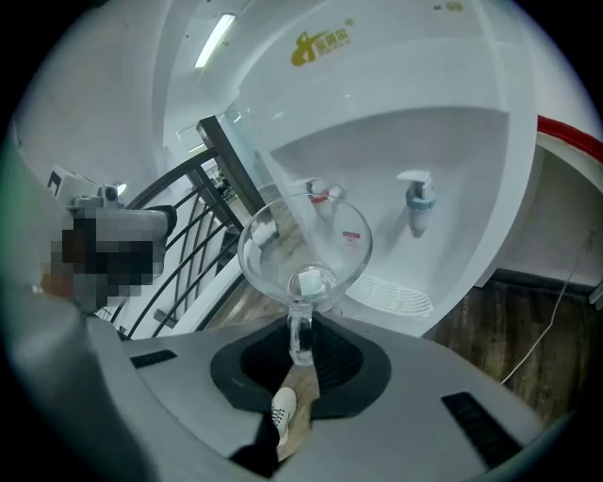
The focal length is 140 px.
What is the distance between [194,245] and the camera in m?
1.99

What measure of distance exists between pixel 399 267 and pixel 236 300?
1.16 meters

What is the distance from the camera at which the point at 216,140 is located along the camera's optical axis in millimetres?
896

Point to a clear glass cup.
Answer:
[303,249]

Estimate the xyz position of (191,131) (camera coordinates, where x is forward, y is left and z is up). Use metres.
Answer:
(2.203, 2.511, 2.478)

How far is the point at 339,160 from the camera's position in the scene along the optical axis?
131mm

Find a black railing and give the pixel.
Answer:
[203,217]

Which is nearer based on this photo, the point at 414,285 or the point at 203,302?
the point at 414,285

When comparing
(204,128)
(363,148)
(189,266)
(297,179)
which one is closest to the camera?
(363,148)

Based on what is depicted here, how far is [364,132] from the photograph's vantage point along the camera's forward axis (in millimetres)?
92

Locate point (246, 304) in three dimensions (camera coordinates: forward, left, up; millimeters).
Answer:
(955, 423, -461)

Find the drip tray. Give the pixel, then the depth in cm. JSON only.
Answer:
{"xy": [391, 295], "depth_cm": 23.4}

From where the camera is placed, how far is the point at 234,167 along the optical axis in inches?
41.64

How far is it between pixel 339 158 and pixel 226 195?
564.5 cm

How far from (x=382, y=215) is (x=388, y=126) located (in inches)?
4.02

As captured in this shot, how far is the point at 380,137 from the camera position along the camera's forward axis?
0.294ft

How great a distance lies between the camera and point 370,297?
25.5 centimetres

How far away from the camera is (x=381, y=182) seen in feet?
0.42

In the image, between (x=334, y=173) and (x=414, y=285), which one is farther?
(x=414, y=285)

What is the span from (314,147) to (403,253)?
18.0 centimetres
